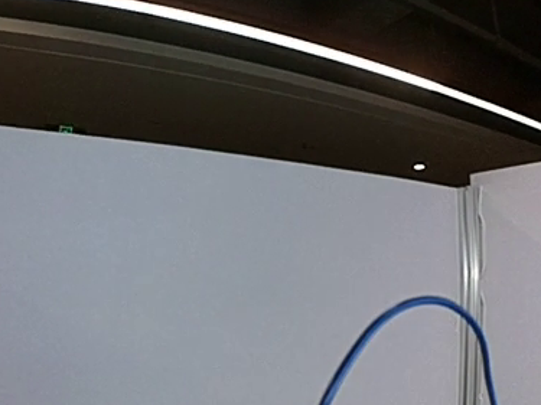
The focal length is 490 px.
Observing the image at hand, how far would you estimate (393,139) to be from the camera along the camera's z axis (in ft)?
12.25

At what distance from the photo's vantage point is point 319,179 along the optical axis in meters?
0.78

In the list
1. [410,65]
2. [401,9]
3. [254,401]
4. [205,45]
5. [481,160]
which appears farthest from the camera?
[481,160]

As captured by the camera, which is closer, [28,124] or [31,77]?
[31,77]

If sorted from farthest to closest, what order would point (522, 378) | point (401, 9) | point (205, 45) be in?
1. point (205, 45)
2. point (401, 9)
3. point (522, 378)

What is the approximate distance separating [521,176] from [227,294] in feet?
1.93

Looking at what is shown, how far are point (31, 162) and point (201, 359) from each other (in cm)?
35.0

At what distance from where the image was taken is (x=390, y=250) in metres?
0.83

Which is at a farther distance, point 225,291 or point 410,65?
point 410,65

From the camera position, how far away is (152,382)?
609 mm

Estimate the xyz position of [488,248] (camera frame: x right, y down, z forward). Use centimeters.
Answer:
(43.1, 9.2, 89.4)

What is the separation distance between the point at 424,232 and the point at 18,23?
248.9 cm

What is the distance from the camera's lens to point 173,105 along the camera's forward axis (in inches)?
128.22

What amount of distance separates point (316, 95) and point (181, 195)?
8.546 ft

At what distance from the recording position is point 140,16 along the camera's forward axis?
8.507 feet

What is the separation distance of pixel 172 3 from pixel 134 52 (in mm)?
559

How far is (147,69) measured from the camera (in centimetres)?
279.9

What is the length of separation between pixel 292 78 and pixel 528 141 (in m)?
2.17

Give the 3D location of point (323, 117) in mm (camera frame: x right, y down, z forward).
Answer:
(379, -609, 3424)

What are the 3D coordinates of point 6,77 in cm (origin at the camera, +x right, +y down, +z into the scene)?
(-172.5, -80.9, 278.4)

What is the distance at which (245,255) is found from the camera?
0.70 meters

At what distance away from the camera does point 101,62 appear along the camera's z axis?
2.70 metres

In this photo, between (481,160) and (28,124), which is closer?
(28,124)
